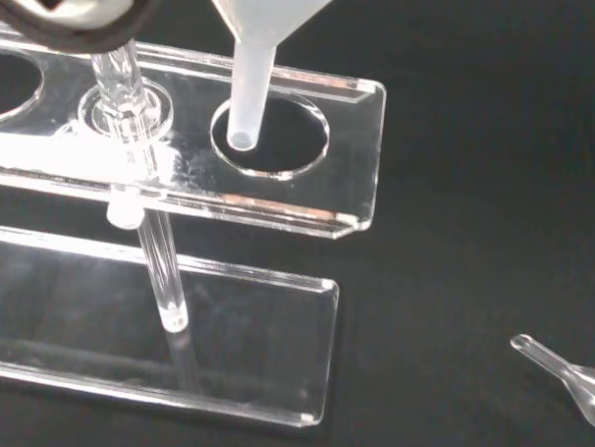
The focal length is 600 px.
whats closer to the camera the spot at pixel 368,417 or the spot at pixel 185,136
Answer: That's the spot at pixel 185,136.
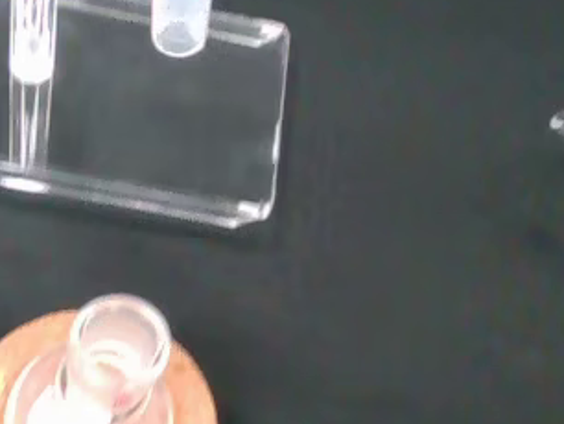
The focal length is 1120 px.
whats closer to the camera the spot at pixel 107,400 or the spot at pixel 23,58
Answer: That's the spot at pixel 107,400.
